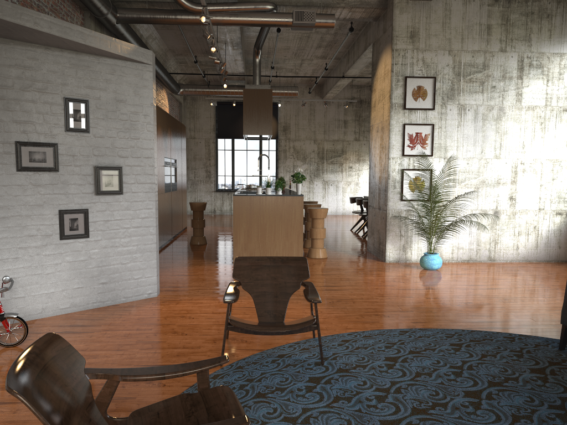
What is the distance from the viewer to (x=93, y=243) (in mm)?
5778

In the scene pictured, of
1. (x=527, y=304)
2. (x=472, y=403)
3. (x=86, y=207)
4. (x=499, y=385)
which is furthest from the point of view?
(x=527, y=304)

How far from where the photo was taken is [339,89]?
17535 millimetres

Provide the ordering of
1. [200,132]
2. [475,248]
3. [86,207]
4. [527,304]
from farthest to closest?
[200,132]
[475,248]
[527,304]
[86,207]

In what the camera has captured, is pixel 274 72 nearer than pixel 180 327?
No

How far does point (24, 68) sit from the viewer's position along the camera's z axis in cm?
511

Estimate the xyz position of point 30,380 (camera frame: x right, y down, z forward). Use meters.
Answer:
(-1.06, 0.64, 2.07)

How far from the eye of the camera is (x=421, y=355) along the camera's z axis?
4.38 m

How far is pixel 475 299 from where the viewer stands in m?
6.42

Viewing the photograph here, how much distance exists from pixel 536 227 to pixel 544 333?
480 cm

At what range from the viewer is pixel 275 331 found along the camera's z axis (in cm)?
393

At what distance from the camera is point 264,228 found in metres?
8.70

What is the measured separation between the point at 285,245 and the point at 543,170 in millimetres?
5001

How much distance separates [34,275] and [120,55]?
2663mm

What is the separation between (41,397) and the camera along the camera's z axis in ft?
6.68

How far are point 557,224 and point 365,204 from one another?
428cm

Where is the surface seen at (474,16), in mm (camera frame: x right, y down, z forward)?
(3397, -3778, 8740)

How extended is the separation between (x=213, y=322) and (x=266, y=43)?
10402 mm

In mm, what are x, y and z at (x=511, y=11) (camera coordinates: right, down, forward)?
(4071, -3869, 8769)

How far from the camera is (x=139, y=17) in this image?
28.0 feet

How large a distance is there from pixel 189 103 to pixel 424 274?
1412cm

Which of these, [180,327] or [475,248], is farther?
[475,248]
